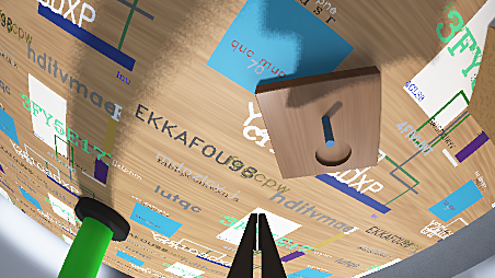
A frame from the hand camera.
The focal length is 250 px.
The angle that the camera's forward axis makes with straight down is 42°.
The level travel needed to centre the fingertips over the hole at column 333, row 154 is 4.7 centimetres.
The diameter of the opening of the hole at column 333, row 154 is 2.5 centimetres.
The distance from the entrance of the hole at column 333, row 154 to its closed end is 0.4 centimetres.
